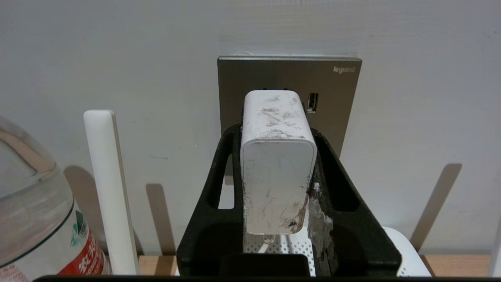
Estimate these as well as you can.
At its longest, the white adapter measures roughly 7.0 cm.
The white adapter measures 2.9 cm across.
